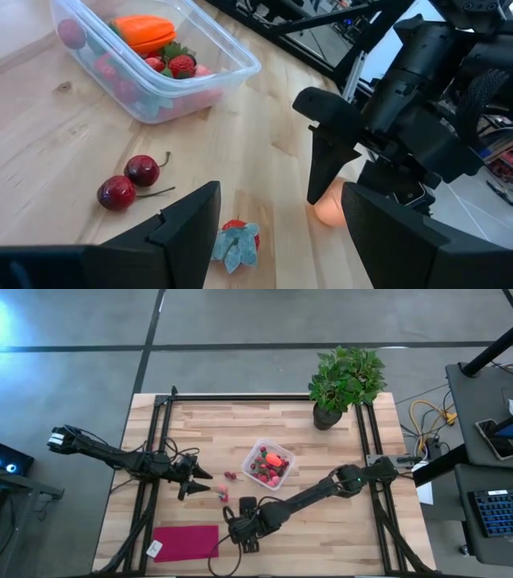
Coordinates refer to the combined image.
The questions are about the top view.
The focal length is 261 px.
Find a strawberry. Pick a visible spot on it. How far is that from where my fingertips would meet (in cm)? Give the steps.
Where the fingertips would meet: pixel (282, 191), depth ≈ 11.0 cm
Strawberry: pixel (239, 240), depth ≈ 19.7 cm
Forward = object depth - fingertip depth = 19.7 - 11.0 = 8.7 cm
Right of the fingertips ≈ -2.5 cm
Down from the fingertips ≈ 5.2 cm
Distance = √(forward² + right² + down²) = √(8.7² + (-2.5)² + 5.2²) = 10.4 cm
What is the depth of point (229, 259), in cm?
18.7
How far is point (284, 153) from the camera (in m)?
0.357
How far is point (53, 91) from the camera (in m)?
0.214
